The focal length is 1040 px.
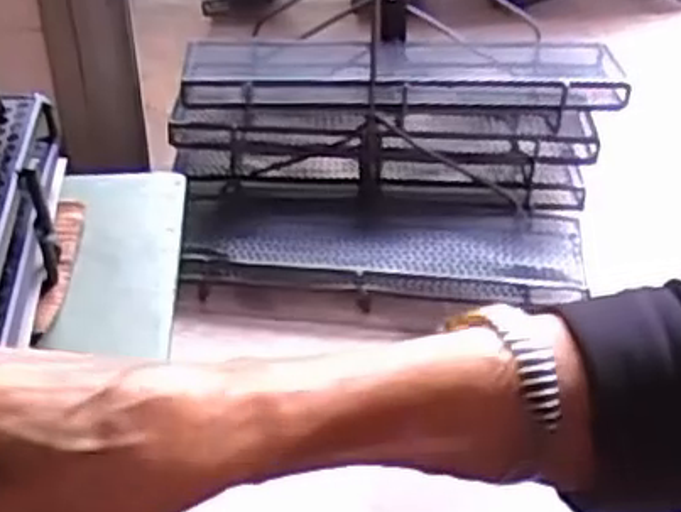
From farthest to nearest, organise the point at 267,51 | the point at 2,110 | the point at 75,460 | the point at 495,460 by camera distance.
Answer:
the point at 267,51 > the point at 2,110 > the point at 495,460 > the point at 75,460

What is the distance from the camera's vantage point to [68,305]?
62.8cm

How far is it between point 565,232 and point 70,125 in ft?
2.59

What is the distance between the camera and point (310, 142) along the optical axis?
1569 millimetres

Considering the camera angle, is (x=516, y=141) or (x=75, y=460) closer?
(x=75, y=460)

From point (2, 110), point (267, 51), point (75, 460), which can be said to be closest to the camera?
point (75, 460)

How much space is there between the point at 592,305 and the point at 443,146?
1195 millimetres

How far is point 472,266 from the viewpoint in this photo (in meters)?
1.46

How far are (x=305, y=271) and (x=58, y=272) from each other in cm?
81.5

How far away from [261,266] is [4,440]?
3.750ft

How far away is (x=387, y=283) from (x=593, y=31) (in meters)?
1.16

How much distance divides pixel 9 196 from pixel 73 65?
1.03m

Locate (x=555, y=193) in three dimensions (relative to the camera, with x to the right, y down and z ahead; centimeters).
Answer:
(32.8, -9.7, 161.6)

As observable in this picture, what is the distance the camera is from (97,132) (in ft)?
5.44

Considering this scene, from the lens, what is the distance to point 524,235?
5.018 ft

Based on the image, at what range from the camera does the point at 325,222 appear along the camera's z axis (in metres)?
1.61

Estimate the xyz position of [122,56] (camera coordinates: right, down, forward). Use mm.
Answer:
(-339, -309, 1577)

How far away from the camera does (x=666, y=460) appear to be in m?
0.41

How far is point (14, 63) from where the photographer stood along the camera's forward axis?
1.52 metres

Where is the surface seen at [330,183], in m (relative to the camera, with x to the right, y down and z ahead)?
(-0.016, -0.113, 1.606)

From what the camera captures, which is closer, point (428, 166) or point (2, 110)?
point (2, 110)

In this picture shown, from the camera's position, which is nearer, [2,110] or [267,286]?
[2,110]

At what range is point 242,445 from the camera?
1.055 ft
